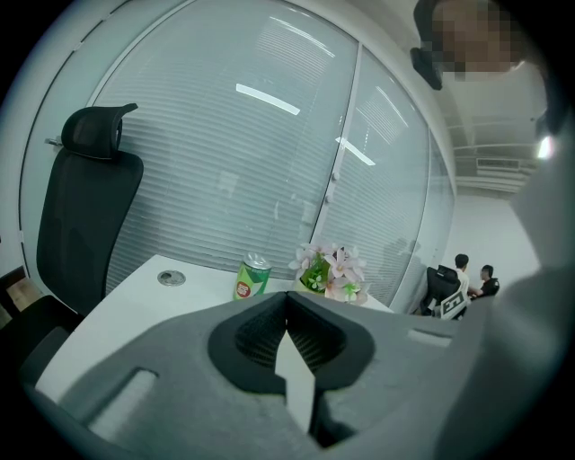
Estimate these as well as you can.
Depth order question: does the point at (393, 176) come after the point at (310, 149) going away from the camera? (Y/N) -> Y.
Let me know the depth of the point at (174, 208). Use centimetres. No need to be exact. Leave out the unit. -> 35
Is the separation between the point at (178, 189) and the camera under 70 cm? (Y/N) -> Y.
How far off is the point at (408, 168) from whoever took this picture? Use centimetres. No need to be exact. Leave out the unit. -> 72
